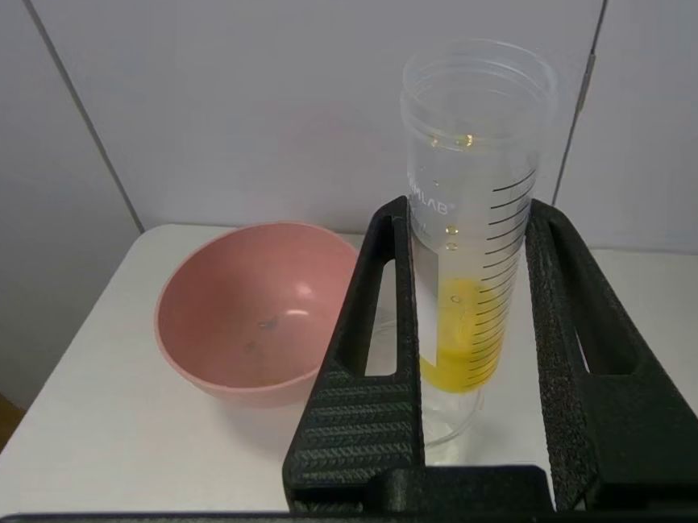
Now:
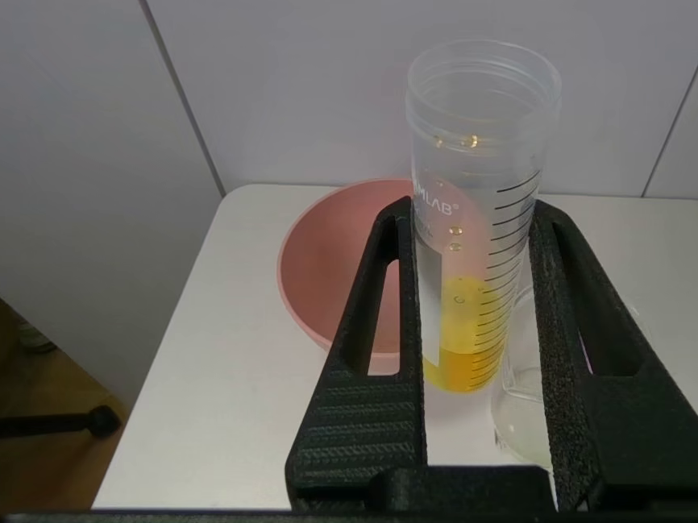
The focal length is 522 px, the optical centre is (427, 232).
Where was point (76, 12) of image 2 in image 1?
out of view
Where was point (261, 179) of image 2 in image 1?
[178, 219]
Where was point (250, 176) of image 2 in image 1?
[168, 215]
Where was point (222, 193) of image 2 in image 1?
[140, 229]
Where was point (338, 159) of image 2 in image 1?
[250, 203]
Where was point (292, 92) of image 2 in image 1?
[200, 139]
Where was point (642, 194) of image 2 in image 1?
hidden
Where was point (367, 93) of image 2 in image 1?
[270, 142]
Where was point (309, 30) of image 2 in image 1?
[209, 83]
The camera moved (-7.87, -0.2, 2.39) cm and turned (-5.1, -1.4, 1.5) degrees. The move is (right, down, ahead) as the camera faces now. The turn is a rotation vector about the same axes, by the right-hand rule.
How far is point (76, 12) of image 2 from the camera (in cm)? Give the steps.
In image 1: out of view, so can't triangulate
Depth: about 36.3 cm
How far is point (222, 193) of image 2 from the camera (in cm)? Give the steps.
In image 1: (140, 229)
Lens distortion: small
Corrected for the turn = (140, 229) rotated by (5.1, 1.4, -1.5) degrees = (155, 190)
Parallax in x = 155 - 222 = -67 px
Pixels from centre = 155 - 427 = -272 px
Depth = (focal length * move right - pixels from centre * move ahead) / parallax = (522 * (-7.87) - (-272) * 2.39) / (-67) = (-4108.14 - (-650.08)) / (-67) = -3458.06 / (-67) = 51.6 cm
